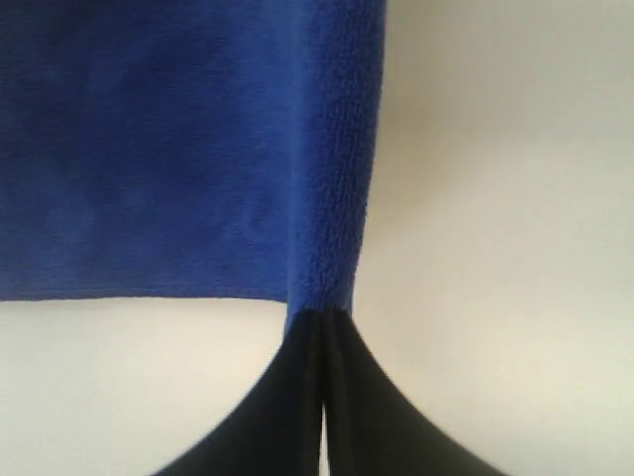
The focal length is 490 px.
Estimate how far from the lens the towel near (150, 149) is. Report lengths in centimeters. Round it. 18 cm
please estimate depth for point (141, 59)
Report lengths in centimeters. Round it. 17 cm
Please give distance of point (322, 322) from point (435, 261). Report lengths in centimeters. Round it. 11 cm
